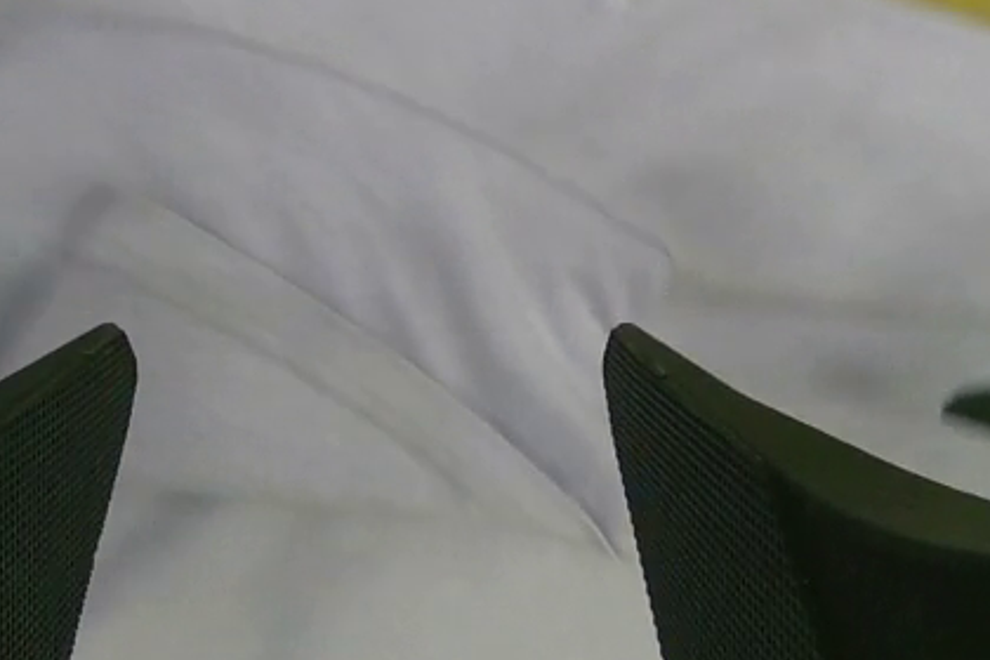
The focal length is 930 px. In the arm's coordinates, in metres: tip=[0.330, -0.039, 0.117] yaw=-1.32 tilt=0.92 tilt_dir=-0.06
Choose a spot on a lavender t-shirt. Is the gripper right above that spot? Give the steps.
Lavender t-shirt: pixel (352, 196)
Spot straight below the gripper: (240, 297)
Offset right in the image ≈ 0.031 m
Offset up in the image ≈ 0.026 m
Image right, in the arm's axes = (cos(yaw), sin(yaw)) = (cos(-1.32), sin(-1.32)) = (0.248, -0.969)
Image up, in the arm's axes = (-sin(yaw), cos(yaw)) = (0.969, 0.248)
Move = offset right × image right + offset up × image up = 0.031 × (0.248, -0.969) + 0.026 × (0.969, 0.248) = (0.033, -0.024) m
Goal = tip + move = (0.330, -0.039) + (0.033, -0.024) = (0.363, -0.063) m
Distance to move = √(0.033² + (-0.024)²) = 0.041 m
Lined up (within 0.02 m)? 0.041 ≥ 0.02, so no
